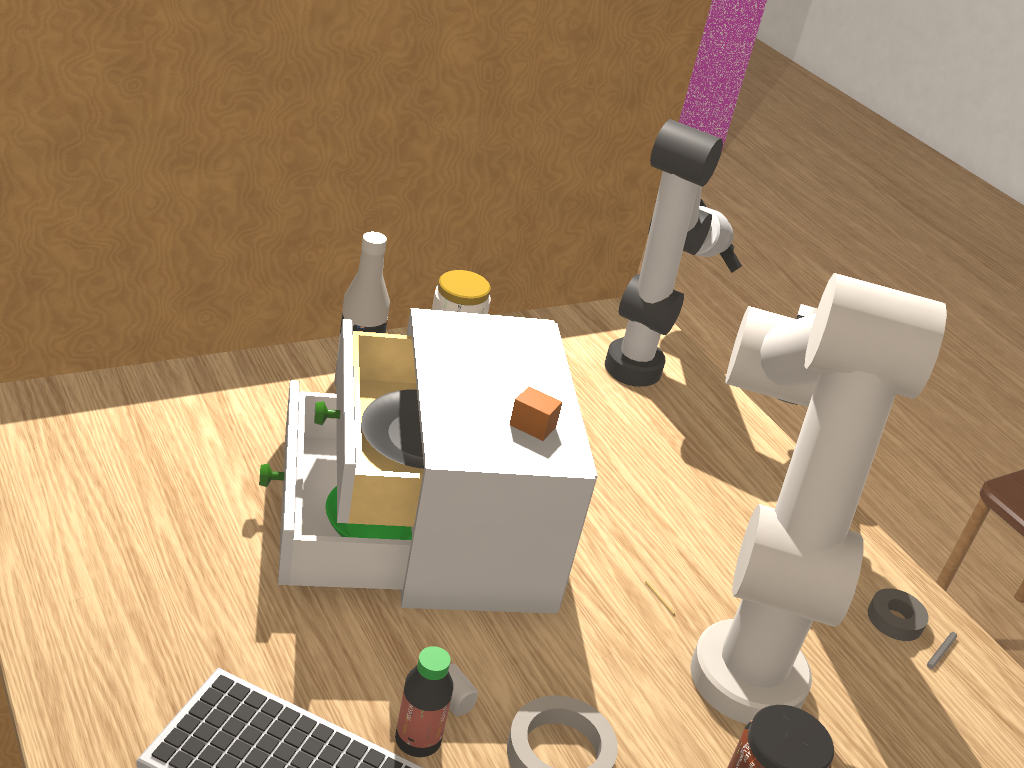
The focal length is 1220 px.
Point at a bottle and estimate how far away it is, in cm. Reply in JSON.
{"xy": [425, 704], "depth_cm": 115.6}
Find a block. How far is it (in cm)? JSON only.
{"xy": [535, 413], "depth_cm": 130.1}
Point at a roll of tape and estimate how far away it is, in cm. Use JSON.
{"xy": [563, 715], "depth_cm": 125.8}
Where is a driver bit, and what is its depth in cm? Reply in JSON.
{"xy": [941, 650], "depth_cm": 144.4}
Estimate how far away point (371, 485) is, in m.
1.269
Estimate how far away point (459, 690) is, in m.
1.234
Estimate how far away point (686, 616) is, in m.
1.426
